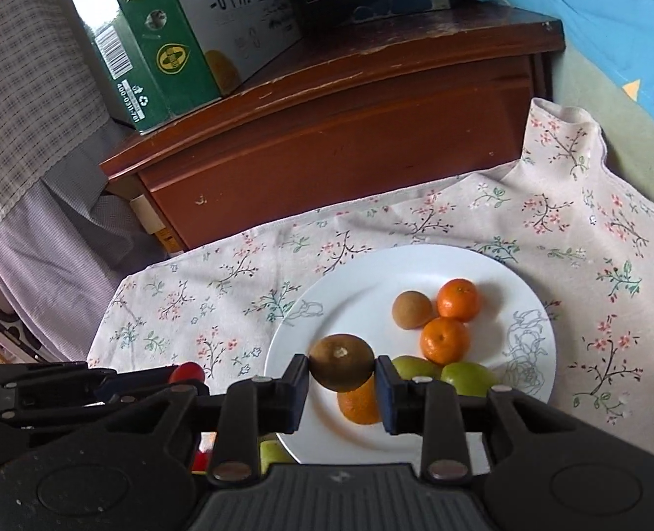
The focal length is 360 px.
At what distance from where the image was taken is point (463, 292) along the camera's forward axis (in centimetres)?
23.8

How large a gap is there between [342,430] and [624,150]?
0.929 ft

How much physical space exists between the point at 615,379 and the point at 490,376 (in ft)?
0.309

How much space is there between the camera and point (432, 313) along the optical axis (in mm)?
255

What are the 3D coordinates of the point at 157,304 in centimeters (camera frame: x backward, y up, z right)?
(-41.0, -4.6, -20.6)

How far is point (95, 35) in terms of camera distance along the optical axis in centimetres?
25.2

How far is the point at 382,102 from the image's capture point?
0.309 meters

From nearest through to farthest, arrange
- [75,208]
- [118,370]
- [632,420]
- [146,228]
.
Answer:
1. [632,420]
2. [118,370]
3. [75,208]
4. [146,228]

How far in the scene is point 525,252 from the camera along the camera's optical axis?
0.267 m

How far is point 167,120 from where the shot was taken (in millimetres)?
320

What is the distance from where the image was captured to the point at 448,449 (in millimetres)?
63

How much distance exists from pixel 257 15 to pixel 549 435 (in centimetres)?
47.7

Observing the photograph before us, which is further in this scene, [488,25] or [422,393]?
[488,25]

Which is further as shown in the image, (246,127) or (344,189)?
(344,189)

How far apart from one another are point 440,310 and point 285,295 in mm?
152

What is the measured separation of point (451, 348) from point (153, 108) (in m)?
0.339

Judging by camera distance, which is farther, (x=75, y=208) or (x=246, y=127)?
(x=75, y=208)

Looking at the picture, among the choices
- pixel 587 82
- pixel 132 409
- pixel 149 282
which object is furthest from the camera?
pixel 149 282

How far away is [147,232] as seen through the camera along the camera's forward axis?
23.92 inches

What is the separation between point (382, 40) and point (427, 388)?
0.997 ft

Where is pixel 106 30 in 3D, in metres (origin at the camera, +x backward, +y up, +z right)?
(-0.249, 0.226, -0.213)

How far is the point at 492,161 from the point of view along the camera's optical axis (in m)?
0.342

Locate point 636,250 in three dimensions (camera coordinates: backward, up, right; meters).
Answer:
(-0.197, 0.014, 0.227)
